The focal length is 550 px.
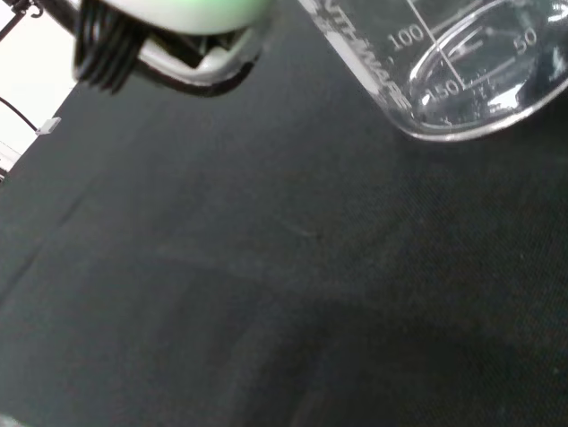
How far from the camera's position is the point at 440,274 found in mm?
131

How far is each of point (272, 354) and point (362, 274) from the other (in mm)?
34

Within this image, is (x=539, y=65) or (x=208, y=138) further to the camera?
(x=208, y=138)

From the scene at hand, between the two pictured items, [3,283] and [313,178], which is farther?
[3,283]

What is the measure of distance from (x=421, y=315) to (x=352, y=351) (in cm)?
2.0

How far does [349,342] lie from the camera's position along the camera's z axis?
138 mm

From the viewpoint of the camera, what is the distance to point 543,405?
0.327ft

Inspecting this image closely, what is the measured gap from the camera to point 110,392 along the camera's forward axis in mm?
196

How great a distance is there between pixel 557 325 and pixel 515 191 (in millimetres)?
36

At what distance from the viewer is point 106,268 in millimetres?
260

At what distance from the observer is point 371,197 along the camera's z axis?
0.163 m

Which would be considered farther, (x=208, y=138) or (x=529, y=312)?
(x=208, y=138)

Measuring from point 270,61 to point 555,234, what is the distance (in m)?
0.188

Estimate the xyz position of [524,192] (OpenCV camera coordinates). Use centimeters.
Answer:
(5.6, -0.5, 12.8)

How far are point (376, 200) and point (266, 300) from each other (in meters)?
0.045

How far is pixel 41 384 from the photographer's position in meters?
0.235

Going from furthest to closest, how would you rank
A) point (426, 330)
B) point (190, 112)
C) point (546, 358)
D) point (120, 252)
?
1. point (190, 112)
2. point (120, 252)
3. point (426, 330)
4. point (546, 358)

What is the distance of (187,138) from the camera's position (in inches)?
11.29

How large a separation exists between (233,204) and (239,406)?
87mm

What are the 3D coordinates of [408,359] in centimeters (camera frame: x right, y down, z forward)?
(2.8, 3.3, 12.4)

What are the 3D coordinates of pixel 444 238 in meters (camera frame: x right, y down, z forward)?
(0.040, 0.006, 0.136)

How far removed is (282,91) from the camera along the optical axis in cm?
24.4

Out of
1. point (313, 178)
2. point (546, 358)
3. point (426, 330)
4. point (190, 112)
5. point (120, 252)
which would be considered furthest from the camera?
point (190, 112)
